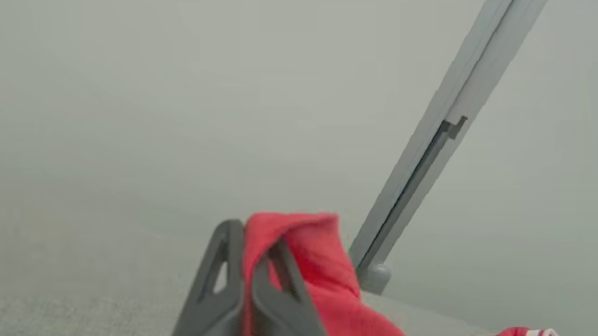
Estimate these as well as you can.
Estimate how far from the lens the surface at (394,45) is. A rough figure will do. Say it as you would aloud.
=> sixty centimetres
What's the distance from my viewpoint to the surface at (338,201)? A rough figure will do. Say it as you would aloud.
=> sixty-eight centimetres
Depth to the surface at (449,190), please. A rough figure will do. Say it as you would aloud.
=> sixty-nine centimetres
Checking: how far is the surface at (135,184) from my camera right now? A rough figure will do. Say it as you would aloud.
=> sixty-six centimetres
